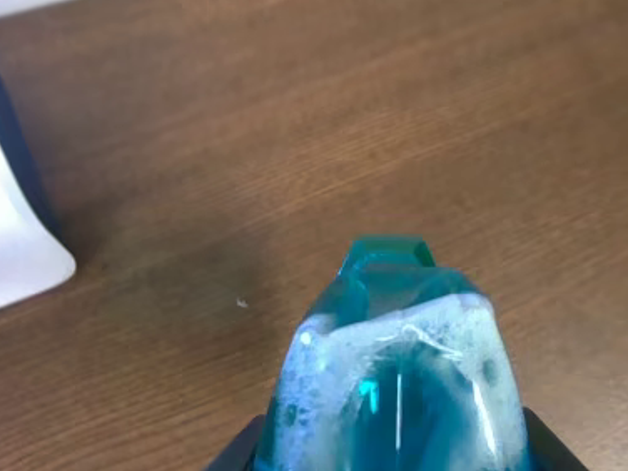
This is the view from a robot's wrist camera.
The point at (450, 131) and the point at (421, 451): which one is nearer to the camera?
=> The point at (421, 451).
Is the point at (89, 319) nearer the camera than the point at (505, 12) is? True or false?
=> True.
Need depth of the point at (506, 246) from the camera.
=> 27.2 cm.
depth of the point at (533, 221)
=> 27.6 cm.
